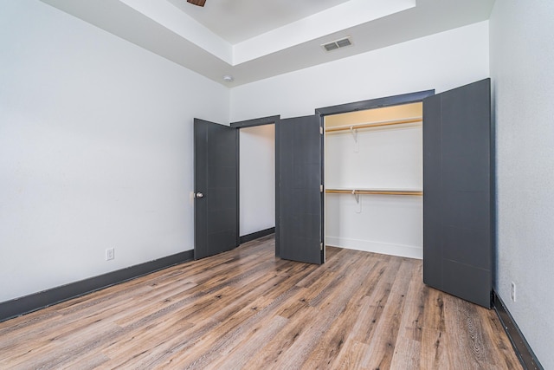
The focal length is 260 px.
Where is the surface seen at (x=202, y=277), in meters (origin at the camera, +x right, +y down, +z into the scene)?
(-0.90, 1.13, 3.17)

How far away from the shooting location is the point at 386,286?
2.87m

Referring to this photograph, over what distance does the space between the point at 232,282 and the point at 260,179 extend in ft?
8.69

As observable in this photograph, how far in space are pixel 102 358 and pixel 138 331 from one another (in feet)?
1.04

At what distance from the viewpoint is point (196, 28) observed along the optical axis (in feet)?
10.5

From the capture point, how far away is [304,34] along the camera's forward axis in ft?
10.4

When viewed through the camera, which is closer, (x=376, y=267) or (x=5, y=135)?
(x=5, y=135)

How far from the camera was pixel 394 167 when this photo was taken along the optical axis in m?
4.11

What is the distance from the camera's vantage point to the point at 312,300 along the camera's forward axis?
100 inches

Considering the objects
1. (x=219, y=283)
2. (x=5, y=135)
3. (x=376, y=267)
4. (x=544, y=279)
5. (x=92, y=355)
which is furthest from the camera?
(x=376, y=267)

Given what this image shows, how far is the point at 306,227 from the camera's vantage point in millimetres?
3779

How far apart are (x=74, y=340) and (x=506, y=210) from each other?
3510mm

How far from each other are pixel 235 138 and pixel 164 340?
131 inches

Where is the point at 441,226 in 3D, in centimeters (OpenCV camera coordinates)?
(170, 43, 270)

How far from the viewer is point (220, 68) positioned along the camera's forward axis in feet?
12.7

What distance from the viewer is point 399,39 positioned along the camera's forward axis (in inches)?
122

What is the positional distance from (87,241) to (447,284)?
12.3 feet

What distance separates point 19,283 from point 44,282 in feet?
0.59

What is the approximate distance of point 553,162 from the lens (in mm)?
1360

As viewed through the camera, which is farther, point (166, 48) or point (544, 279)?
point (166, 48)

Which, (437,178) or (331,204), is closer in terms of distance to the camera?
(437,178)

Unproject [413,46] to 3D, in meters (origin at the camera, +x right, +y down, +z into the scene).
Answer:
(1.63, -1.66, 3.11)

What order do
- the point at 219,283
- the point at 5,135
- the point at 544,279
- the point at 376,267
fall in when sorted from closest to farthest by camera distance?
the point at 544,279, the point at 5,135, the point at 219,283, the point at 376,267
